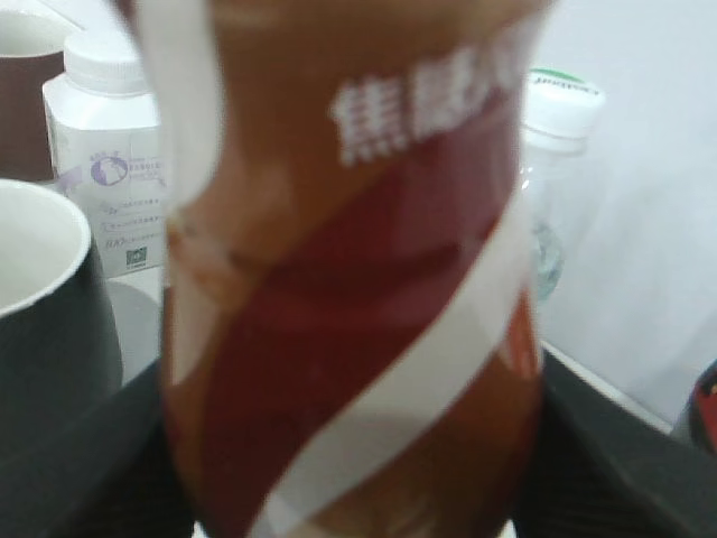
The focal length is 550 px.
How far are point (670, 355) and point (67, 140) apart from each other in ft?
1.02

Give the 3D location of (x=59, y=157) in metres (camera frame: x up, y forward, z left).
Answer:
(0.042, 0.253, 0.138)

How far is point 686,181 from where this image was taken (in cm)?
25.1

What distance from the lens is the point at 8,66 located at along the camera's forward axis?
32.5cm

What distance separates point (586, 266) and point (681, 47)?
0.375 ft

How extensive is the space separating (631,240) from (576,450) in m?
0.23

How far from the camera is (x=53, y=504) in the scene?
2.45 inches

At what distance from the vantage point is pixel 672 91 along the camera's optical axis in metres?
0.24

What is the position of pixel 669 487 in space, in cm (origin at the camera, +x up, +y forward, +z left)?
(-2.8, 6.4, -3.6)

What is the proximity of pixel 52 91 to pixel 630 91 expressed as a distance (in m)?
0.27

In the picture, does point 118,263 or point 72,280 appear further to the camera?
point 118,263

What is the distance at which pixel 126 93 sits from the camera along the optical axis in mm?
253

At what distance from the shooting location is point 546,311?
322 mm

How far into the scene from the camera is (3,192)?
8.49 inches

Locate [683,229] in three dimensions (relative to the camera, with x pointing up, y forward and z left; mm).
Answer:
(9, 260, -151)

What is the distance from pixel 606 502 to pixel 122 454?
62mm

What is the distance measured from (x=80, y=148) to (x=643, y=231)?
0.27m

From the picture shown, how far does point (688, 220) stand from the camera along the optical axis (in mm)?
257

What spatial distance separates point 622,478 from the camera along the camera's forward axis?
67mm

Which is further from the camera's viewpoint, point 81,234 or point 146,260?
point 146,260
